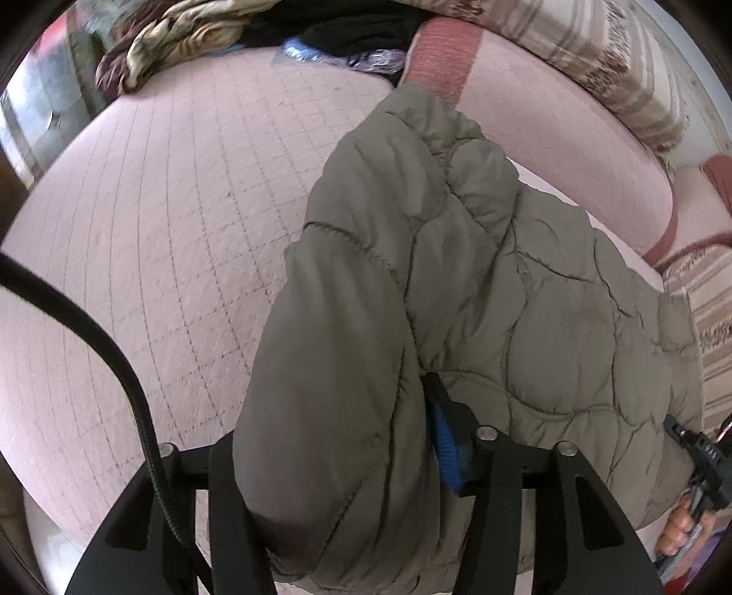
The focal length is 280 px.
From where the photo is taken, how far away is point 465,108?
0.380 meters

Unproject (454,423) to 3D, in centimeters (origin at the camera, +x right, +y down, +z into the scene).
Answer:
(2.9, 3.7, 8.1)

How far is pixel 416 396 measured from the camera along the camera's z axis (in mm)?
99

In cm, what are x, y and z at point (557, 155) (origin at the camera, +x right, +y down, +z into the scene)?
(37.1, -28.9, 38.7)

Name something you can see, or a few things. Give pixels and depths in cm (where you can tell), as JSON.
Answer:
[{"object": "pink quilted bed cover", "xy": [174, 219], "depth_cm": 21.0}, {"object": "black cable", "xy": [114, 366]}, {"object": "olive-green quilted puffer jacket", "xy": [481, 284], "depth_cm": 16.7}]

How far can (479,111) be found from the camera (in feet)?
1.234

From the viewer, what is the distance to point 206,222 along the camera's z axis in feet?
0.712

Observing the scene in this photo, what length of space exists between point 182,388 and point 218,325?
0.181 ft

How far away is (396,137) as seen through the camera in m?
0.143

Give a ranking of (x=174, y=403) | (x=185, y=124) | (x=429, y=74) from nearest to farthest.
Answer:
(x=174, y=403) < (x=185, y=124) < (x=429, y=74)

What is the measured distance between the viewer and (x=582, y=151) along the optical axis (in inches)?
14.07

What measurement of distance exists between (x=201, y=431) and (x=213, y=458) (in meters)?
0.126

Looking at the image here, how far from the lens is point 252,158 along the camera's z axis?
258mm

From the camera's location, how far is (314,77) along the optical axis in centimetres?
34.1

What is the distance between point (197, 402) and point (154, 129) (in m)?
0.369

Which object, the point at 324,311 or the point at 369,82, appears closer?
the point at 324,311

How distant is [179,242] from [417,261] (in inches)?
8.00

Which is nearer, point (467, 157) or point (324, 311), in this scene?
point (324, 311)
